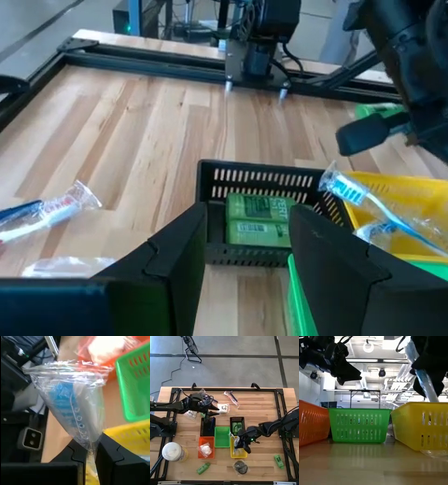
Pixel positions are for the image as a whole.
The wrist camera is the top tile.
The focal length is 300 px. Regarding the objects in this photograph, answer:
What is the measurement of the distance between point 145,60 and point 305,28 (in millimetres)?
3586

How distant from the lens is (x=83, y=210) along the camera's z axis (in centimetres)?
32.9

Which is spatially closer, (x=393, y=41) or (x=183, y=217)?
(x=183, y=217)

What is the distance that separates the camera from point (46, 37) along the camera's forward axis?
2.717 m

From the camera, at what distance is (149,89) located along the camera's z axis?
21.41 inches

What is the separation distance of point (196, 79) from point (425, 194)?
1.397 ft

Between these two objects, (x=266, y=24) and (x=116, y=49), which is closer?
(x=266, y=24)

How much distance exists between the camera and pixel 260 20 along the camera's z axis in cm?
50.5

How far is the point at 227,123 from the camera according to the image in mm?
496

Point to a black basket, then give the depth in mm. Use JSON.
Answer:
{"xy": [258, 177], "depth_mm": 349}

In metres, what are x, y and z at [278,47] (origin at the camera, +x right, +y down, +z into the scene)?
(0.131, -0.290, 0.728)

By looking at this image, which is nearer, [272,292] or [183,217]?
[183,217]

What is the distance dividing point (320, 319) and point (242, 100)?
50.8cm

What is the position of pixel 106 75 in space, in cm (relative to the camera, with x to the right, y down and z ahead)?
(-22.0, -17.3, 56.2)

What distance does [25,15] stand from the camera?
9.867 feet

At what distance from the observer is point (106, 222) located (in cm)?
32.2

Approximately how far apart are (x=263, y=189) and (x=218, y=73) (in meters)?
0.318

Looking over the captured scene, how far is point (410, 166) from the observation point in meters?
0.478
